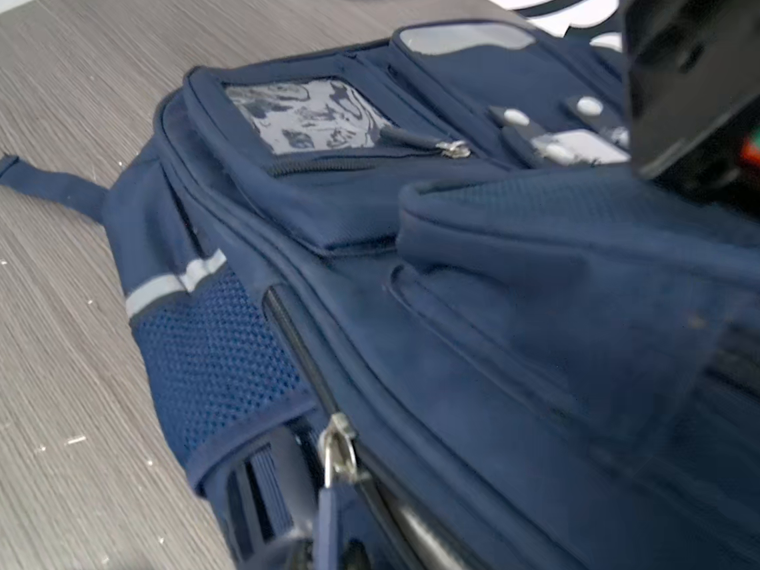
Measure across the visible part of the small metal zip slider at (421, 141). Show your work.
True span ≈ 5.2 cm
Endpoints: (379, 133), (471, 152)
Apparent span = √((471 − 379)² + (152 − 133)²) = 94 px
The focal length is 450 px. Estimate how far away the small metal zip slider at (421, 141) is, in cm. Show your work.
Depth = focal length × true span / apparent span = 450 × 5.2 / 94 = 24.9 cm
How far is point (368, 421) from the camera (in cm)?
11.3
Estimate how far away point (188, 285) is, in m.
0.168
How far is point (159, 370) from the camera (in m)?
0.157
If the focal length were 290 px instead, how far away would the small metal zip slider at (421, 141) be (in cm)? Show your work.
Depth = focal length × true span / apparent span = 290 × 5.2 / 94 = 16.0 cm
